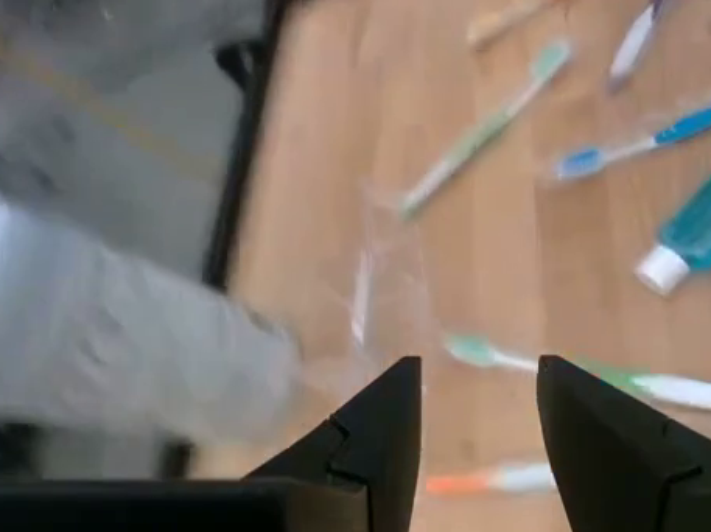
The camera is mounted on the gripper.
> Tell me which way, left or right, the TCP should go for the toothbrush at (584,162).
Right.
> What's the offset between my fingertips and the blue handle at (703,119), per axis of my own frame? A rough figure will do. Spell it out.
Sixteen centimetres to the right; five centimetres up; twenty-three centimetres forward.
> After going 60 centimetres forward, am I still short of the toothbrush at (584,162)? (yes/no)
No.
